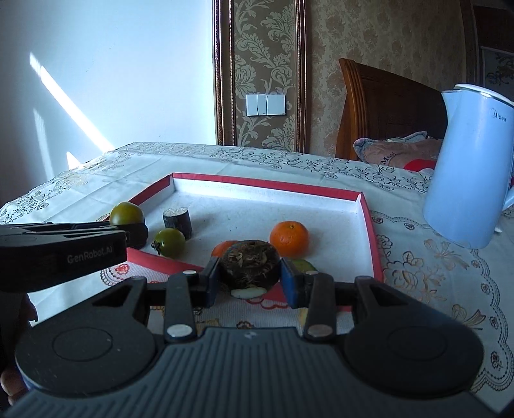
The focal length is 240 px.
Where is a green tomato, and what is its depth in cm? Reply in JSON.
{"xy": [168, 243], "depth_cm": 24.5}
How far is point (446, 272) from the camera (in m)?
0.206
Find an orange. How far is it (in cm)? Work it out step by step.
Pixel: (289, 235)
Edges: (269, 239), (308, 239)
Span in pixels = 308 − 269 = 39 px
Real span ≈ 4.1 cm
Distance = focal length × real span / span in pixels = 240 × 4.1 / 39 = 25.2 cm
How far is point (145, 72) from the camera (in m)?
0.769
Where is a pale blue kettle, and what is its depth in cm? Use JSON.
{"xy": [454, 190], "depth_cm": 25.2}
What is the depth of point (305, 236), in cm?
24.3
